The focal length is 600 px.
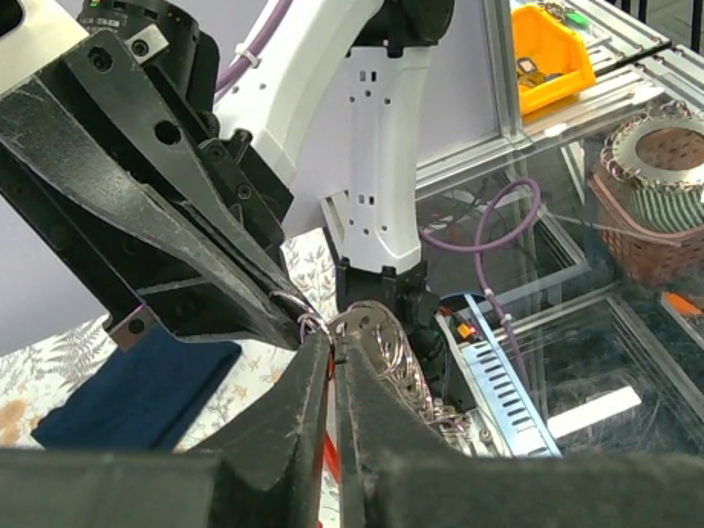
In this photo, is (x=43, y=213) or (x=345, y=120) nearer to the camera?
(x=43, y=213)

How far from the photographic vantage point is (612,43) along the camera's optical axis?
97.2 cm

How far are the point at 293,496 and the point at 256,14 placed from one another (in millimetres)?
716

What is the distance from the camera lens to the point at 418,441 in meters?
0.083

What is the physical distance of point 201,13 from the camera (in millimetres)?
673

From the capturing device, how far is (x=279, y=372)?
697 millimetres

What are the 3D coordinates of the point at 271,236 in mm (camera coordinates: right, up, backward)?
(-32, 11, -235)

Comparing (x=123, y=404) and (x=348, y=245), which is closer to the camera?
(x=348, y=245)

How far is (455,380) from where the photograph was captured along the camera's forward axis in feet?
2.044

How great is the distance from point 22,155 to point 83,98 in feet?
0.090

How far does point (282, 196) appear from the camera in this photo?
365 millimetres

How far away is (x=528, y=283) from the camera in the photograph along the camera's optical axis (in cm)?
68.2

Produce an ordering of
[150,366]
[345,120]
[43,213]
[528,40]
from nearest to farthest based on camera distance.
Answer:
[43,213] < [150,366] < [345,120] < [528,40]

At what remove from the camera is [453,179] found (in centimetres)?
84.7

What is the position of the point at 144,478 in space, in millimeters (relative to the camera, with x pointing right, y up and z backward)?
(-12, -12, -34)

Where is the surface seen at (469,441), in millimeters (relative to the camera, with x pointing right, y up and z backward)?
(113, -171, -573)

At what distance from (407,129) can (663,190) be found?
38.0 cm

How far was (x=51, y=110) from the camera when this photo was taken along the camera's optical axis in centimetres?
18.4

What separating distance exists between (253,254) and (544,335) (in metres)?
0.519

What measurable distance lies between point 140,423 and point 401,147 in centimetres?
43.1

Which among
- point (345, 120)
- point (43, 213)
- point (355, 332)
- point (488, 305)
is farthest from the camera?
point (345, 120)

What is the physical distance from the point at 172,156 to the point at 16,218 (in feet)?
2.348

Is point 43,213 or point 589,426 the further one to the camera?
point 589,426
